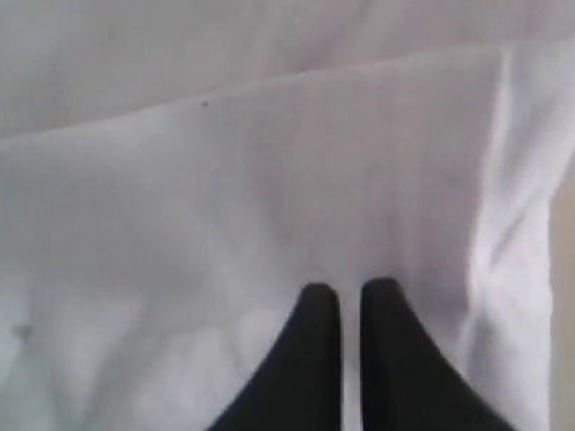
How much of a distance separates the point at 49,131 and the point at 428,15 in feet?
0.28

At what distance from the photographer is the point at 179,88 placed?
15.8 centimetres

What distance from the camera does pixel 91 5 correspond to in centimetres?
15.9

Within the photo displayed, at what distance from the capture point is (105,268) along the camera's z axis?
159mm

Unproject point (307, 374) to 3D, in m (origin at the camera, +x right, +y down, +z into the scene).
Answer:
(0.003, 0.019, 0.087)

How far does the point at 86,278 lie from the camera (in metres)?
0.16

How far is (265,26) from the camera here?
15.7 cm

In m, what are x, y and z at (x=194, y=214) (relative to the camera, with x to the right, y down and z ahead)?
(-0.020, 0.000, 0.158)

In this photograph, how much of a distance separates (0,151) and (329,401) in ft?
0.34

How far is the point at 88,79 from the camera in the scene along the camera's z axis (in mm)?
158

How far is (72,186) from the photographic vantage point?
0.516 ft

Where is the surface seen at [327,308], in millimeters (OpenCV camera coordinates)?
(6, 13, 103)

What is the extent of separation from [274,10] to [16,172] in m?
0.07

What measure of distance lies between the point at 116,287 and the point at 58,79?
4.7cm

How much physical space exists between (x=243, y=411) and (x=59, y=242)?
92 millimetres

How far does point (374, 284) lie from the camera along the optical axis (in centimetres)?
10.9

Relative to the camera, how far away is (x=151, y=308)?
0.16 m
